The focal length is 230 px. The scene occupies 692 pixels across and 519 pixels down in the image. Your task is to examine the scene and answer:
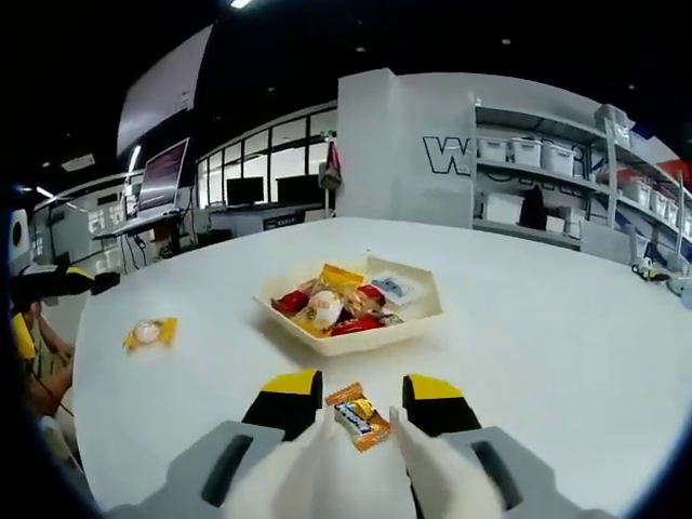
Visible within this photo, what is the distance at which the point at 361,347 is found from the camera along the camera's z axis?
0.18 m

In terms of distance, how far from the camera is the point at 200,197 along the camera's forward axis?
451.9 cm

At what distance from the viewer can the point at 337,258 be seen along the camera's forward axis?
0.47m

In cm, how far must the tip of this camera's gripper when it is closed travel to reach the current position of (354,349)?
5.3

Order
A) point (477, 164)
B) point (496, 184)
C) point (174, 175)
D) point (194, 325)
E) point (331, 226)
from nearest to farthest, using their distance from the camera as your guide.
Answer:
point (194, 325), point (174, 175), point (331, 226), point (477, 164), point (496, 184)

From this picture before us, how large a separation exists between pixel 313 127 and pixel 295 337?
4098 millimetres

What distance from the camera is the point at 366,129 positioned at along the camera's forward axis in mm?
2382

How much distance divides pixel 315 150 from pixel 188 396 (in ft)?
13.18

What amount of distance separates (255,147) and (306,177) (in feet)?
6.18

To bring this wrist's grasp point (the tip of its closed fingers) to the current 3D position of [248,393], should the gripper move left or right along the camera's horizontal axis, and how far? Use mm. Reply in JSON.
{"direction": "left", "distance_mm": 96}

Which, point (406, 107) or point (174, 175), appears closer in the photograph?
point (174, 175)

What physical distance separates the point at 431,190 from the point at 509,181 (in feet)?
5.37

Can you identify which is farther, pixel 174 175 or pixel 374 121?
pixel 374 121

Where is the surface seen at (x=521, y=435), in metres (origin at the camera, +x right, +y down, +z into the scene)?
(0.111, 0.112, 0.095)

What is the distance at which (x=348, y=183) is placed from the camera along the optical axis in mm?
2655

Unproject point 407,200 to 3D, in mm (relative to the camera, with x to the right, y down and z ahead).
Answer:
(264, -391, 1201)

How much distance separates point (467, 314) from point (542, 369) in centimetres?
12.3

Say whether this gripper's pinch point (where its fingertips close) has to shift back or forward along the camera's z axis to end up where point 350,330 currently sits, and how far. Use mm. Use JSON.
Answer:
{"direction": "forward", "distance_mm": 52}

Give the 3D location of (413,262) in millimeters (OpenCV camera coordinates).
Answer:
(111, -19, 458)

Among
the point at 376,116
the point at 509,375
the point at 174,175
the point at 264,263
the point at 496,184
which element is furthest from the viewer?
the point at 376,116

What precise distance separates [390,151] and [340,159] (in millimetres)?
644

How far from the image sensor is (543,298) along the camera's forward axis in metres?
0.28

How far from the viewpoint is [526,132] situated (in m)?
1.68

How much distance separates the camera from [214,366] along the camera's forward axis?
162mm

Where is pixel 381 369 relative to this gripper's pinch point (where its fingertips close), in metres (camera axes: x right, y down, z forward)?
(0.007, 0.026, 0.049)

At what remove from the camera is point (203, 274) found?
378mm

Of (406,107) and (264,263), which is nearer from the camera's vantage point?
(264,263)
